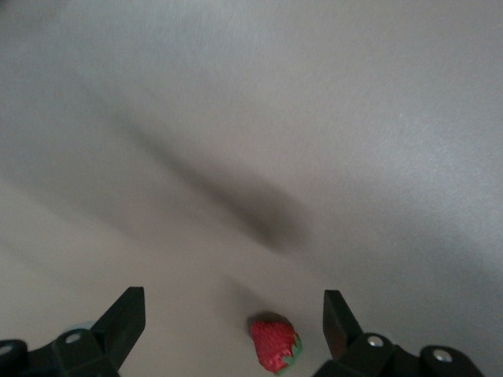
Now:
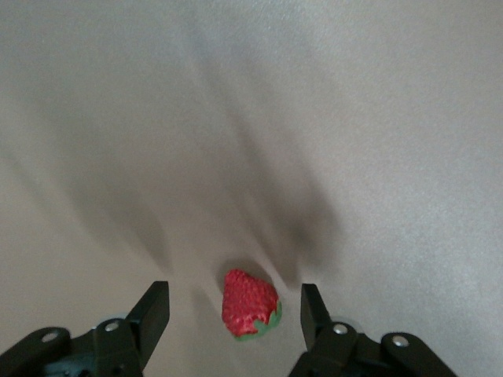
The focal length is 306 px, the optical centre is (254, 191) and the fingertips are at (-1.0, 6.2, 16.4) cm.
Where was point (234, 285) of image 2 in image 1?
[259, 336]
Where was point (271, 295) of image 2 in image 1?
[288, 332]
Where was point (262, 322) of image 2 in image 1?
[288, 356]
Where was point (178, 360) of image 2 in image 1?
out of view
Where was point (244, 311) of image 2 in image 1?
[273, 353]
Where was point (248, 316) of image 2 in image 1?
[277, 356]
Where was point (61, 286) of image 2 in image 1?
out of view
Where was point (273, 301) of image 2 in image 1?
[290, 336]
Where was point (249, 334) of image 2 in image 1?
[283, 368]
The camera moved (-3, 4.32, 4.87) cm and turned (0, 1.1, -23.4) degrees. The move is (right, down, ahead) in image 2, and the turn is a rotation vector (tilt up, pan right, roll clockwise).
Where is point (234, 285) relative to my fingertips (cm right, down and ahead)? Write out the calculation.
Same point in image 1: (259, 336)
Lens distortion: small
With the camera's turn undone = (259, 336) rotated by (0, -1.1, 23.4) degrees = (195, 325)
Disparity in y = 325 − 285 = 40 px
Pixels from centre = 325 − 191 = 134 px
Depth = (focal length × move down − pixels from centre × move ahead) / disparity = (306 × 4.32 − 134 × 4.87) / 40 = (1321.92 − 652.58) / 40 = 669.34 / 40 = 16.7 cm
Right of the camera = (x − centre x) × depth / focal length = (234 − 254) × 16.7 / 306 = -1.1 cm
Down from the camera = (y − centre y) × depth / focal length = (285 − 191) × 16.7 / 306 = 5.1 cm
Offset = (right, down, depth) − fingertips = (-1.1, 5.1, 16.7) − (-1.0, 6.2, 16.4) = (-0.1, -1.1, 0.3) cm
Would the fingertips close on that exact spot? maybe
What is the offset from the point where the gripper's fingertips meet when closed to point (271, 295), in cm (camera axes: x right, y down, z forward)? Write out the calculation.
Same point in image 1: (288, 332)
Lens distortion: small
With the camera's turn undone = (288, 332) rotated by (0, -1.1, 23.4) degrees = (223, 333)
Disparity in x = 223 − 271 = -48 px
Pixels from centre = 223 − 254 = -31 px
Depth = (focal length × move right − pixels from centre × move ahead) / disparity = (306 × (-3) − (-31) × 4.87) / (-48) = (-918 − (-150.97)) / (-48) = -767.03 / (-48) = 16.0 cm
Right of the camera = (x − centre x) × depth / focal length = (271 − 254) × 16.0 / 306 = 0.9 cm
Down from the camera = (y − centre y) × depth / focal length = (295 − 191) × 16.0 / 306 = 5.4 cm
Offset = (right, down, depth) − fingertips = (0.9, 5.4, 16.0) − (-1.0, 6.2, 16.4) = (1.9, -0.8, -0.4) cm
Would the fingertips close on that exact spot? yes
